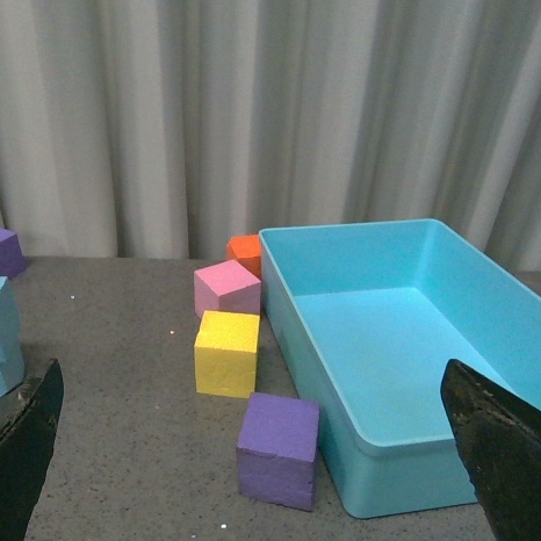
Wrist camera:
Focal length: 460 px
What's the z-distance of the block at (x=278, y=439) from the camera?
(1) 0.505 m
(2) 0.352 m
(2)
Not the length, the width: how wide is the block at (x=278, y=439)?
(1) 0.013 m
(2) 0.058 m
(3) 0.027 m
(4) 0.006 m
(2)
